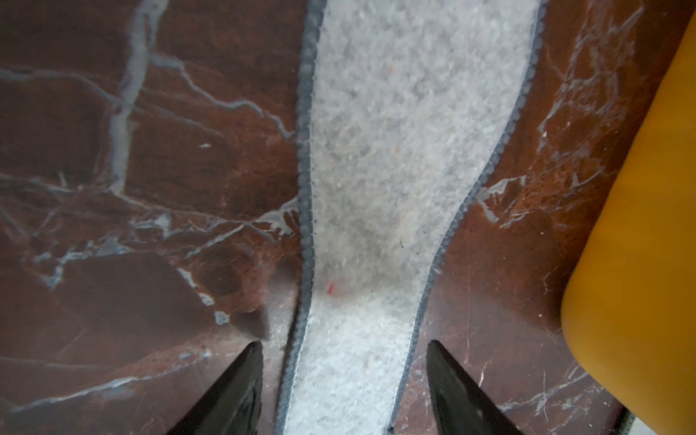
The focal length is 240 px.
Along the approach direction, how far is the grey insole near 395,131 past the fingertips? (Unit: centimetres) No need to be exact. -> 3 centimetres from the fingertips.
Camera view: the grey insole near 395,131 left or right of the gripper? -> Should be right.
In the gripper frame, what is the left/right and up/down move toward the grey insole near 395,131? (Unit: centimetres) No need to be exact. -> It's 2 centimetres to the right and 7 centimetres up in the gripper's frame.
